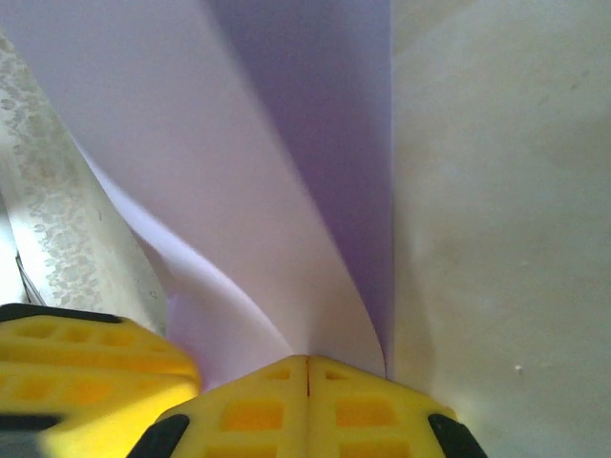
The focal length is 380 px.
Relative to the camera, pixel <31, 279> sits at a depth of 55 cm.
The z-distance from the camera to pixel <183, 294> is 14 cm.
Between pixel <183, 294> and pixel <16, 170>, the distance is 51 cm.
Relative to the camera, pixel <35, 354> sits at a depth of 11 cm.
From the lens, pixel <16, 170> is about 50 cm away.
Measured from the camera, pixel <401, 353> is 7 cm away.
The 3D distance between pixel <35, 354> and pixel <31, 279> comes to 55 cm.
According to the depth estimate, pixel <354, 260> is 7 cm from the camera.
